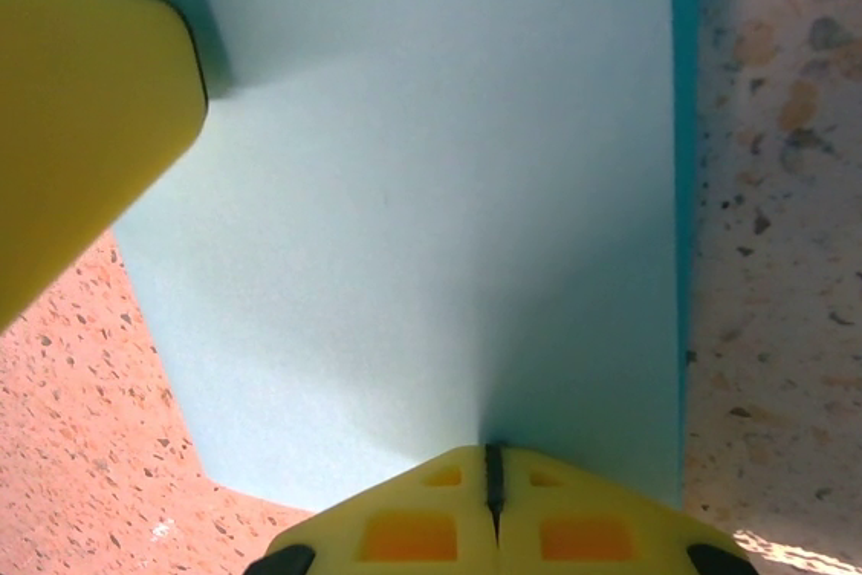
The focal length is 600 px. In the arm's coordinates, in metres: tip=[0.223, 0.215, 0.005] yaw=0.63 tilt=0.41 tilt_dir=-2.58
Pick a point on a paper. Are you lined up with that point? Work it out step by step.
Paper: pixel (430, 190)
Going straight down, the gripper lands at: (501, 476)
Offset right in the image ≈ -0.009 m
Offset up in the image ≈ 0.046 m
Image right, in the arm's axes = (cos(yaw), sin(yaw)) = (cos(0.63), sin(0.63)) = (0.808, 0.589)
Image up, in the arm's axes = (-sin(yaw), cos(yaw)) = (-0.589, 0.808)
Move = offset right × image right + offset up × image up = -0.009 × (0.808, 0.589) + 0.046 × (-0.589, 0.808) = (-0.034, 0.032) m
Target = tip + move = (0.223, 0.215) + (-0.034, 0.032) = (0.189, 0.247) m
Length of the move = √((-0.034)² + 0.032²) = 0.047 m
Lined up (within 0.02 m)? 0.047 ≥ 0.02, so no
